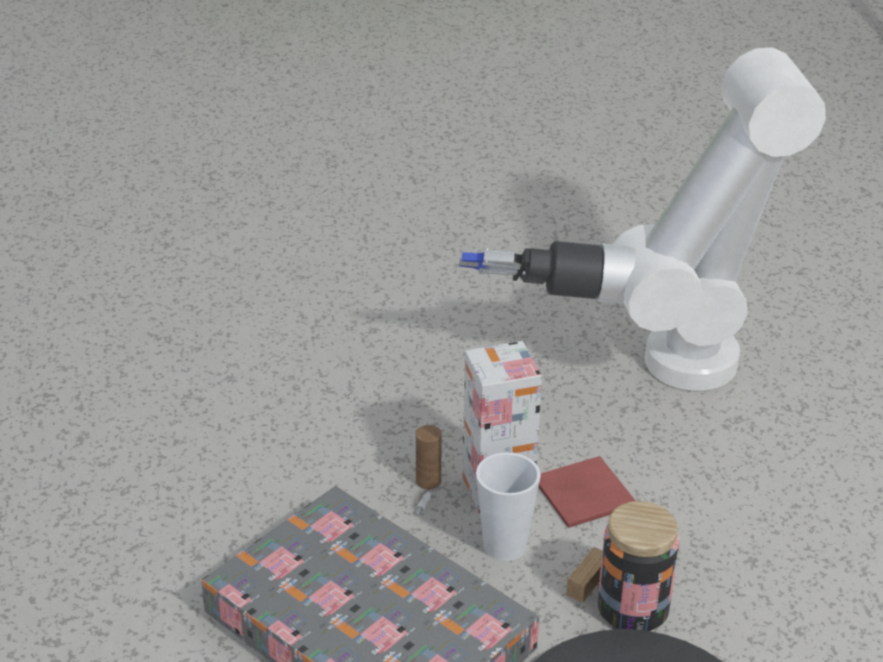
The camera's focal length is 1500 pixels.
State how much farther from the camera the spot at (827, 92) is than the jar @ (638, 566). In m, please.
1.10
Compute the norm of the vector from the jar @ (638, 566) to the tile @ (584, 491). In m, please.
0.25
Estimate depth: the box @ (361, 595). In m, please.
1.60
